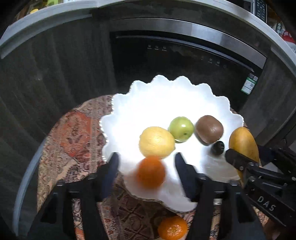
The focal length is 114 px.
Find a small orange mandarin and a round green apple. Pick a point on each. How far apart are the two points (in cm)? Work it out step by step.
Small orange mandarin: pixel (150, 171), depth ≈ 14.8 cm
Round green apple: pixel (181, 128), depth ≈ 19.9 cm
Difference in the image plane ≈ 8.1 cm
Depth difference = 19.9 - 14.8 = 5.1 cm
Total distance = √(difference in the image plane² + depth difference²) = √(8.1² + 5.1²) = 9.6 cm
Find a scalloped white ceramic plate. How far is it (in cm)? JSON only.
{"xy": [166, 103], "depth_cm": 27.2}
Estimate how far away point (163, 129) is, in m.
0.186
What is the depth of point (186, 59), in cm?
32.8
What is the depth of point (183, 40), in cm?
28.1
